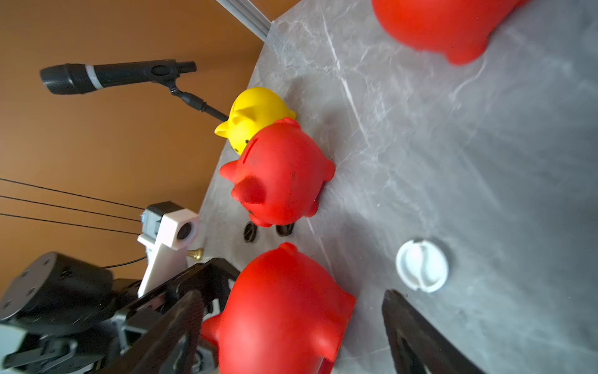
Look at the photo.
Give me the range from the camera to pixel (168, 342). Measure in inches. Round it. around 3 in
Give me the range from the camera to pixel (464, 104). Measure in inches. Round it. around 7 in
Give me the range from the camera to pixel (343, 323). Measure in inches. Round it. around 6 in
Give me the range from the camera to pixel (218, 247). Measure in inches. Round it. around 18 in
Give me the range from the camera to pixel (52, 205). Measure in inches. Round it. around 20 in
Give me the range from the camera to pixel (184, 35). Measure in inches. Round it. around 22 in
